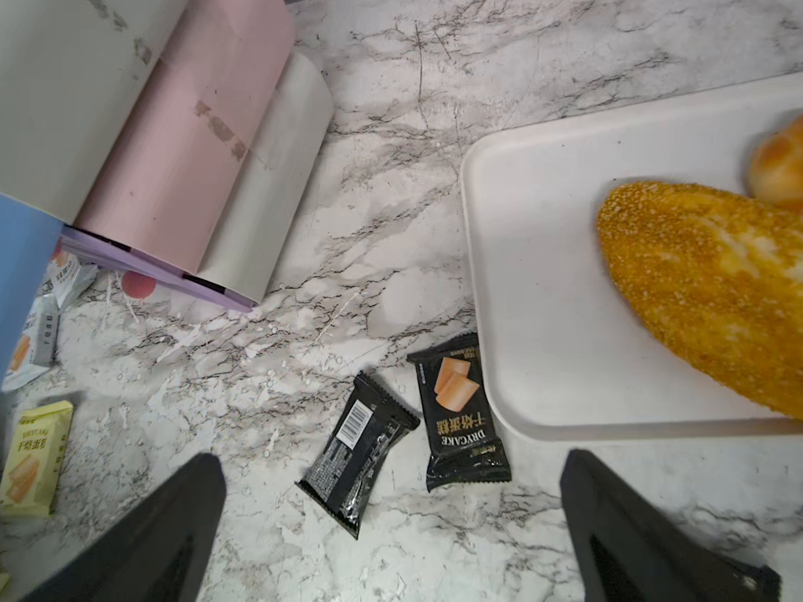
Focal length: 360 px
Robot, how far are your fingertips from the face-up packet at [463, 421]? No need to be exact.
6 in.
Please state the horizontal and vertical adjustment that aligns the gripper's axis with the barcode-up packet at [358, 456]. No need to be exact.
1 in to the left, 5 in down.
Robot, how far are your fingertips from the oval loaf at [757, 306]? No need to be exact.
8 in.
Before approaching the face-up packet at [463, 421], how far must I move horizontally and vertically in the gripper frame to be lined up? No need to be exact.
2 in to the right, 4 in down.
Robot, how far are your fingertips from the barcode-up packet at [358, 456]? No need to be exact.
6 in.
